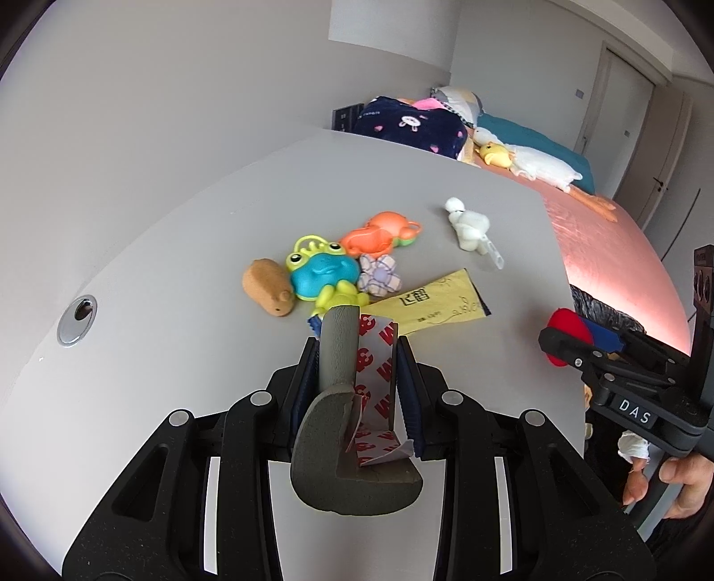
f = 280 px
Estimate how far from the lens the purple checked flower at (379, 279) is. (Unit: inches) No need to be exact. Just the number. 9
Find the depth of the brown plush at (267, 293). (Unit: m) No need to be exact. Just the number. 0.18
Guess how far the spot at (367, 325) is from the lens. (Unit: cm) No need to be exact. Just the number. 11
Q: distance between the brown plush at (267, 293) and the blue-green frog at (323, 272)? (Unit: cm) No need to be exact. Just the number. 4
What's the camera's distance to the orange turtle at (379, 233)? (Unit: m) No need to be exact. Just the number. 0.25
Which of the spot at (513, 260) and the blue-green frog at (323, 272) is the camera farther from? spot at (513, 260)
